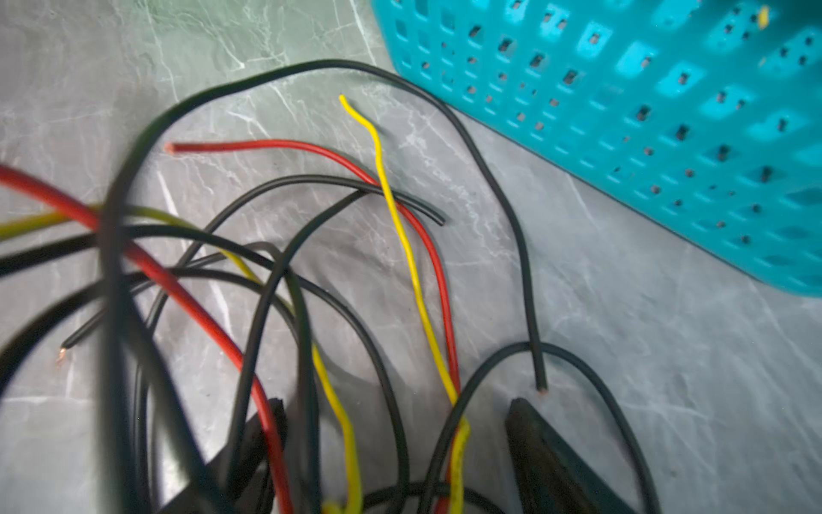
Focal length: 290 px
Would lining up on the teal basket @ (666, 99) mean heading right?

yes

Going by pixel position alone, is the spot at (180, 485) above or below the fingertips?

below

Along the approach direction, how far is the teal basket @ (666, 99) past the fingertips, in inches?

approx. 0.8 inches

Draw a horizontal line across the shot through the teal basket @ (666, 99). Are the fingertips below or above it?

below

